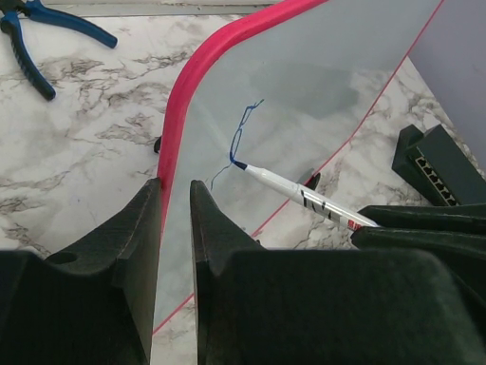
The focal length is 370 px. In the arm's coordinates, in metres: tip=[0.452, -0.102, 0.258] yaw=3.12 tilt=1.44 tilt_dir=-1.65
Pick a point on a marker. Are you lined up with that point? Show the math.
Marker: pixel (298, 193)
Going straight down, the gripper lands at: (176, 188)
Error right in the image: about 0.075 m
Error up in the image: about 0.018 m
Image right, in the arm's axes = (cos(yaw), sin(yaw)) = (cos(3.12), sin(3.12)) = (-1.000, 0.022)
Image up, in the arm's axes = (-sin(yaw), cos(yaw)) = (-0.022, -1.000)
Move = error right * image right + error up * image up = 0.075 * (-1.000, 0.022) + 0.018 * (-0.022, -1.000) = (-0.075, -0.016) m
New position = tip + move = (0.452, -0.102) + (-0.075, -0.016) = (0.377, -0.118) m
Distance to move = sqrt((-0.075)^2 + (-0.016)^2) = 0.077 m
Lined up (within 0.02 m)? 0.077 >= 0.02, so no
